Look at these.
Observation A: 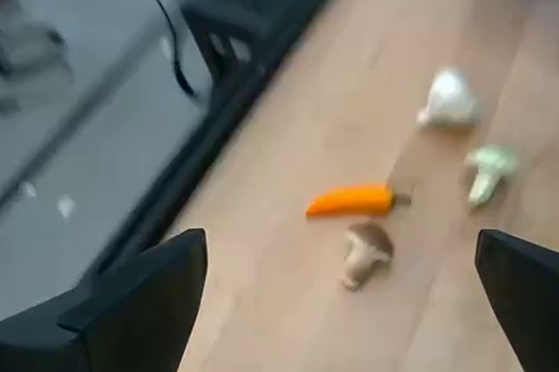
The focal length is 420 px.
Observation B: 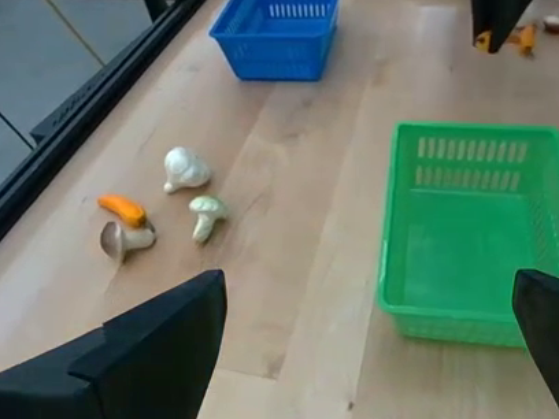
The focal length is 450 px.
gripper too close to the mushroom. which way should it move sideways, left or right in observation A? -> Left.
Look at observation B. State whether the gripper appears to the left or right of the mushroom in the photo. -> Right.
